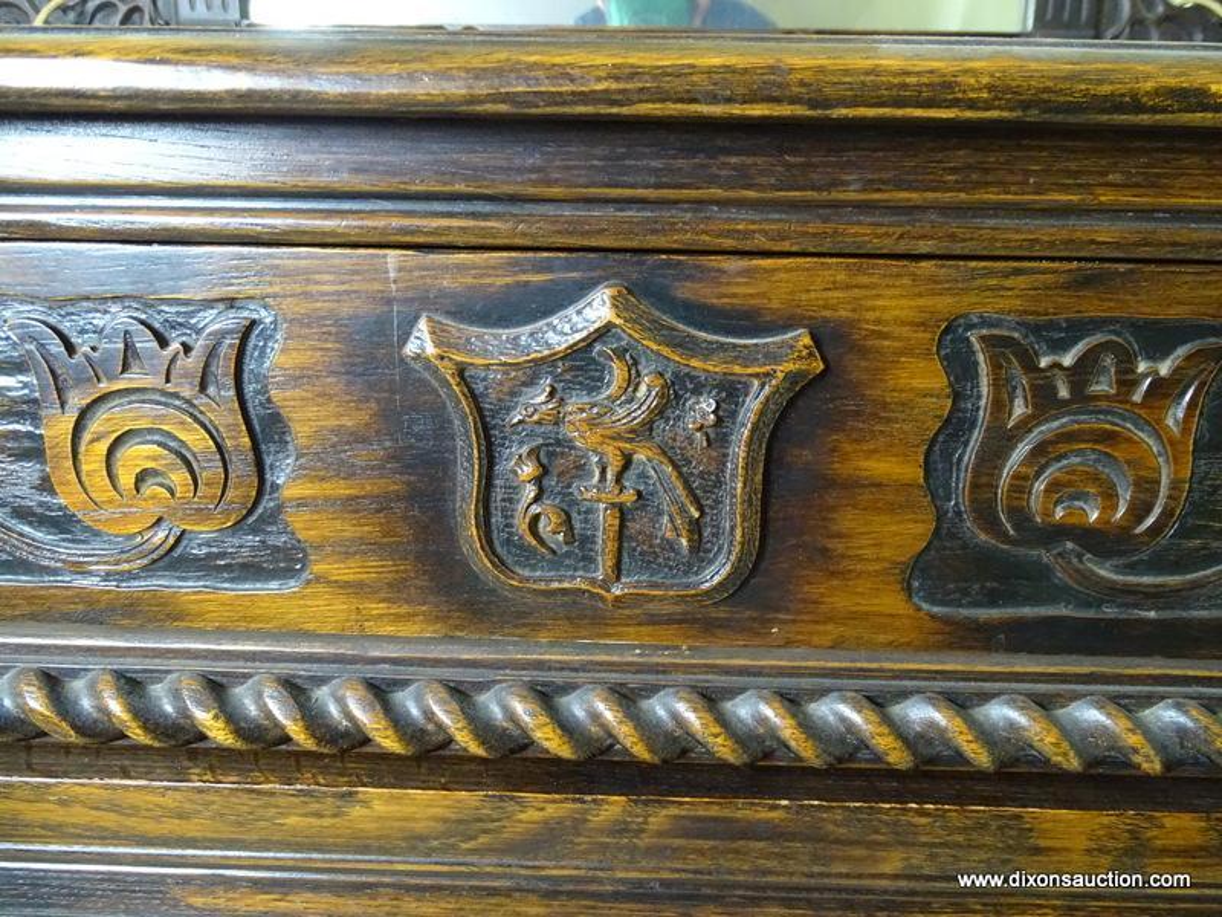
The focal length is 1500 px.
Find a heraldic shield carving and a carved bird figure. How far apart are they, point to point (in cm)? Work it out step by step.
Heraldic shield carving: at (613, 447), depth ~ 41.2 cm
Carved bird figure: at (622, 439), depth ~ 41.1 cm
Offset in the image plane ~ 0.3 cm
Depth offset = 41.2 - 41.1 = 0.1 cm
Distance = sqrt(offset in the image plane**2 + depth offset**2) = sqrt(0.3**2 + 0.1**2) = 0.3 cm
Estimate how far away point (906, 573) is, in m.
0.426
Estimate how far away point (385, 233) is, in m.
0.395
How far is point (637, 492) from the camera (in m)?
0.418
